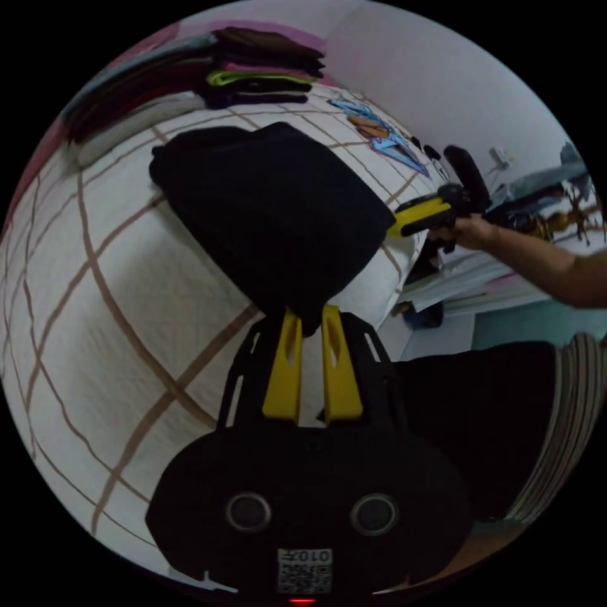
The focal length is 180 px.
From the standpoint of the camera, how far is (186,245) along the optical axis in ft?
0.594

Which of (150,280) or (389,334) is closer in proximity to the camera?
(150,280)

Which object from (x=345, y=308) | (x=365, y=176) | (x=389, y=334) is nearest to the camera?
(x=345, y=308)

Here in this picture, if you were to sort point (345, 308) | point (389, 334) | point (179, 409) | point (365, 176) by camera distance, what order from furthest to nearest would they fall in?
1. point (389, 334)
2. point (365, 176)
3. point (345, 308)
4. point (179, 409)

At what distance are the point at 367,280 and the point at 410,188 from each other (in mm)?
478

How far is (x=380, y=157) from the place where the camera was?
44.4 centimetres

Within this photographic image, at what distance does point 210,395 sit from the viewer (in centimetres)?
16.5

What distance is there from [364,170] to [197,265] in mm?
472

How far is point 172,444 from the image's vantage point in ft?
0.437

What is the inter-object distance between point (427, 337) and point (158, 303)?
1.693m

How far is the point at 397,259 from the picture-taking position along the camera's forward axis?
34.4 centimetres

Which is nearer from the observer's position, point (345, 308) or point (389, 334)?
point (345, 308)

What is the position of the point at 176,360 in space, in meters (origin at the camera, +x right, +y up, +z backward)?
(-0.139, -0.055, -0.158)

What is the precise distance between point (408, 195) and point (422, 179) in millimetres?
297

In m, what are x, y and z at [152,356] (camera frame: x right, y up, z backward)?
(-0.168, -0.052, -0.148)

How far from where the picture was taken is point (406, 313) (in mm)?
1381

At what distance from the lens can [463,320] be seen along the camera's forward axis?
111.6 cm

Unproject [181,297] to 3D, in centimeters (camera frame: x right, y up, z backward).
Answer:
(-13.9, 1.4, -17.1)

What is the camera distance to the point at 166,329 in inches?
6.28

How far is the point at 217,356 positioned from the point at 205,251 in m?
0.125

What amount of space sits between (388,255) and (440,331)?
1369 mm

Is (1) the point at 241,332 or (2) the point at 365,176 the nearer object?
(1) the point at 241,332

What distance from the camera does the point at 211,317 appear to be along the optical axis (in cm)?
18.2
